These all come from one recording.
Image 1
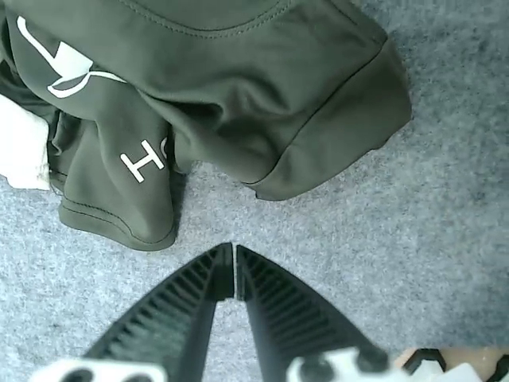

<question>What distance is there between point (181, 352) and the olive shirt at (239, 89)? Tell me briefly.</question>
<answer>roughly 5.6 inches</answer>
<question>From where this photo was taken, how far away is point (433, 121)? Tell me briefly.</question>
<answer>8.5 inches from the camera.</answer>
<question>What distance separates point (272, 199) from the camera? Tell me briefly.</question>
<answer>About 8.0 inches from the camera.</answer>
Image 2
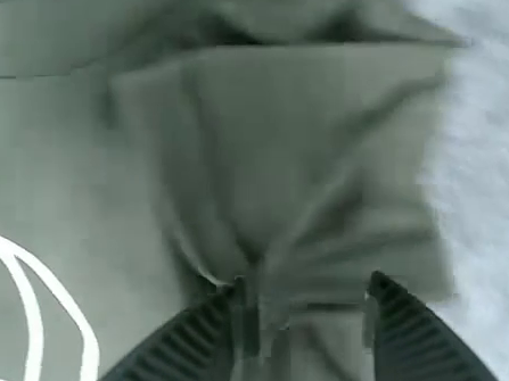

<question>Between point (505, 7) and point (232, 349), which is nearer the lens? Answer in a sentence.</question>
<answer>Point (232, 349) is closer to the camera.</answer>
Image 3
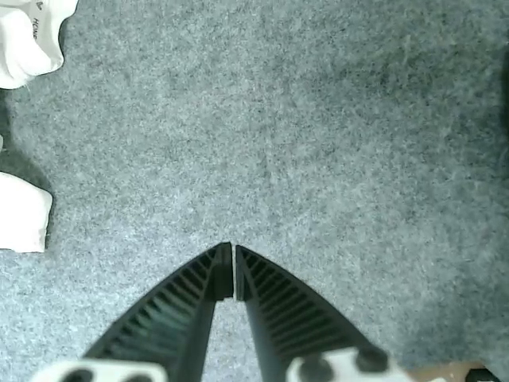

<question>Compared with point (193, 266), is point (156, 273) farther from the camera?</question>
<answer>yep</answer>
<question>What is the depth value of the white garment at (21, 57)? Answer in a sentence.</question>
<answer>I'd estimate 9.3 inches.</answer>
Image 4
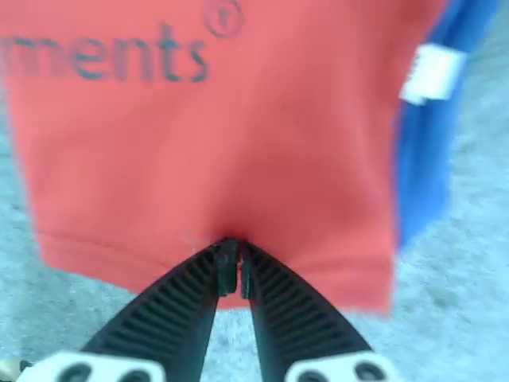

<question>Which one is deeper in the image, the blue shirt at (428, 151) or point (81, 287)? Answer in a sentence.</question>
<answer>Point (81, 287) is further away.</answer>
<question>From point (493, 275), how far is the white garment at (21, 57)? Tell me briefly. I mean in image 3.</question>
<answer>Approximately 13.2 inches.</answer>
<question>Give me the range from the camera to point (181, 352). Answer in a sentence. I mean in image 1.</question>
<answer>Its depth is about 3.2 inches.</answer>
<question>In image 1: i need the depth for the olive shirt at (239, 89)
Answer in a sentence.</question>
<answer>The camera is 7.5 inches from the olive shirt at (239, 89).</answer>
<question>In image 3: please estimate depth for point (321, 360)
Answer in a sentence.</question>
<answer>I'd estimate 2.9 inches.</answer>
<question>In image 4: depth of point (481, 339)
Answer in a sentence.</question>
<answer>Point (481, 339) sits about 8.5 inches away.</answer>
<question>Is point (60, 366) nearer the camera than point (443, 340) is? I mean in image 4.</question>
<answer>yep</answer>
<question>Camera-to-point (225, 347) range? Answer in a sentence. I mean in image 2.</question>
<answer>I'd estimate 4.4 inches.</answer>
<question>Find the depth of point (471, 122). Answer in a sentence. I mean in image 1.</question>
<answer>It's 8.4 inches away.</answer>
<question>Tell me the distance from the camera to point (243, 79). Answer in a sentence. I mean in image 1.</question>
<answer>I'd estimate 7.5 inches.</answer>
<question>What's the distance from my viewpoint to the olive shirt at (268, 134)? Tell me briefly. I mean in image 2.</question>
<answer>Depth: 5.6 inches.</answer>
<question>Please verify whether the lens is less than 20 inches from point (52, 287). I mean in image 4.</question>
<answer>yep</answer>
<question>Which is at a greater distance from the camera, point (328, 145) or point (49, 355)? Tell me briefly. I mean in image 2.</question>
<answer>Point (49, 355).</answer>
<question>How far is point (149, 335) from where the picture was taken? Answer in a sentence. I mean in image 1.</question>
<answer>It's roughly 3.4 inches from the lens.</answer>
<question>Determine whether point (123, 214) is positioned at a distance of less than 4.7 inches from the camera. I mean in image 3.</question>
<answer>nope</answer>
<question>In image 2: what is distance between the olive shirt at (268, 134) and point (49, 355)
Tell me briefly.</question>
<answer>Around 4.4 inches.</answer>
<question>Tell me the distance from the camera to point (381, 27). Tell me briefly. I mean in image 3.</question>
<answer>Looks like 8.5 inches.</answer>
